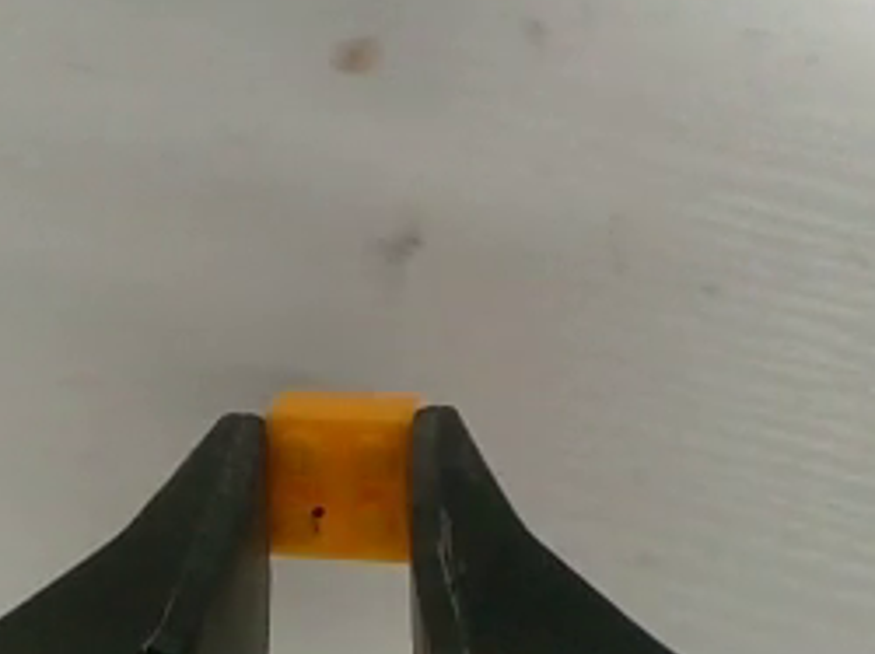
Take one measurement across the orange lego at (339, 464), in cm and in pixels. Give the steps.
Real size ≈ 1.7 cm
Edge pixels: (336, 556), (343, 395)
Size in the image = √((343 - 336)² + (556 - 395)²) = 161 px
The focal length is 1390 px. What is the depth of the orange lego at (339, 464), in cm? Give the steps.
Distance from the camera = focal length · real size / size in the image = 1390 · 1.7 / 161 = 14.7 cm
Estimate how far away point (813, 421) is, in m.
0.185
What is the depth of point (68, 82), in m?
0.199
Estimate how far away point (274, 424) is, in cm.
14.3
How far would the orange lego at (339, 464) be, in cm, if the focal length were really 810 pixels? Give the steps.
Distance from the camera = focal length · real size / size in the image = 810 · 1.7 / 161 = 8.6 cm
